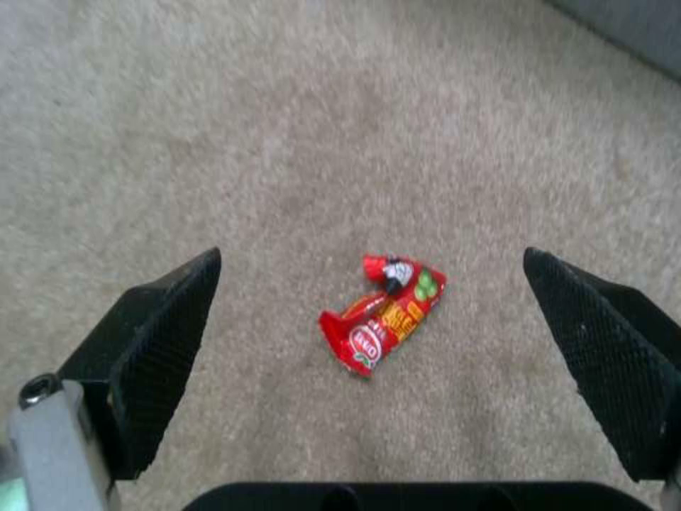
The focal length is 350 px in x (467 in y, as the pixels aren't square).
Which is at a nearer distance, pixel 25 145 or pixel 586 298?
pixel 586 298

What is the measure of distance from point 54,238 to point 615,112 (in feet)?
1.326

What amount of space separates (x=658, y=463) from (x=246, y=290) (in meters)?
0.204

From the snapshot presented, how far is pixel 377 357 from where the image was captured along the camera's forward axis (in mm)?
211

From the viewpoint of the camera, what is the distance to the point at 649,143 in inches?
9.96

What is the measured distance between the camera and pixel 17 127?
0.813 feet

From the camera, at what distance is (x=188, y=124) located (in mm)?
256

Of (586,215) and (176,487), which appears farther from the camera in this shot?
(586,215)

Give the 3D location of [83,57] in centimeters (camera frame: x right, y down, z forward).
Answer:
(-19.7, -11.4, 26.2)

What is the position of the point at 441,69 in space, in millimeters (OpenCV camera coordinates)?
(78, -110, 271)

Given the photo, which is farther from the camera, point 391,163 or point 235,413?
point 391,163

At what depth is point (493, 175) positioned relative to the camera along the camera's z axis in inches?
9.91

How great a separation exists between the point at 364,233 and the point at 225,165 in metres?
0.109

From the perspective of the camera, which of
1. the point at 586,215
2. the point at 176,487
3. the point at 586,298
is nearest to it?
the point at 586,298

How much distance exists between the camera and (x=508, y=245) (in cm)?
23.7

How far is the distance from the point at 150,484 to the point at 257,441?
0.064m

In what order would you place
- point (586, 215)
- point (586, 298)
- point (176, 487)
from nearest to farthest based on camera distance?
point (586, 298), point (176, 487), point (586, 215)

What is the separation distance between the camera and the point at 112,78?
0.258 m

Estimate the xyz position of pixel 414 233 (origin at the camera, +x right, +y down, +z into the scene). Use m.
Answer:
(0.050, -0.012, 0.239)

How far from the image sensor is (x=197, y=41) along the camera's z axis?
0.886 ft

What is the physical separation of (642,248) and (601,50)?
12.4cm

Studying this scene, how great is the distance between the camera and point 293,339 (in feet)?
0.725

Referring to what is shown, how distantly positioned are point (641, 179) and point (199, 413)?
1.060ft
